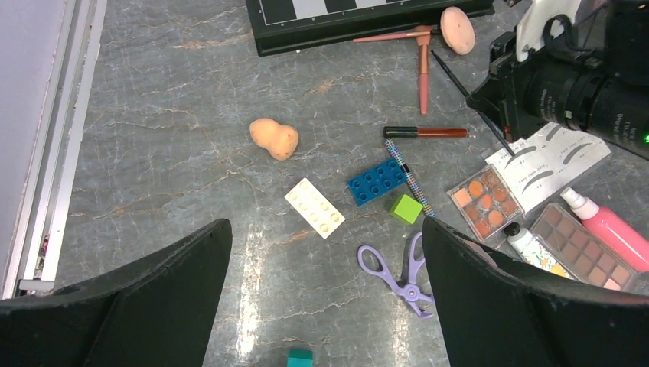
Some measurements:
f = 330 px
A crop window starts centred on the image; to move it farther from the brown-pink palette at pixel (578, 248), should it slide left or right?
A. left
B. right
A
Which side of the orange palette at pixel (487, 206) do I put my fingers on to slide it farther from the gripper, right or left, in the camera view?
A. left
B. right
A
